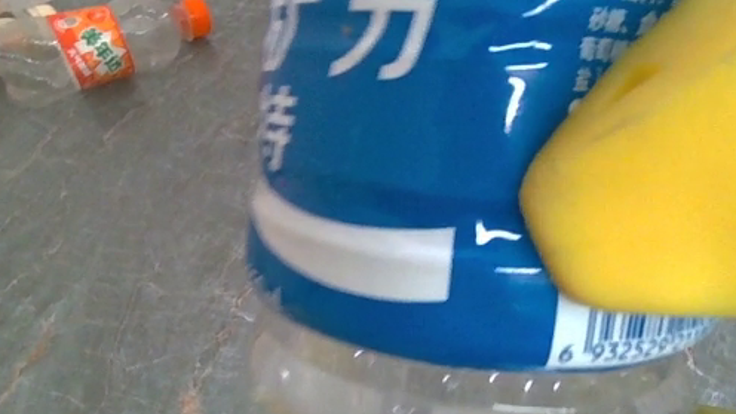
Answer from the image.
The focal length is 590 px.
The camera sees the red label at a depth of 40cm.
A gripper closing on the red label needs an opening of about 4cm.
The range from the camera to the blue-labelled bottle is 6cm.
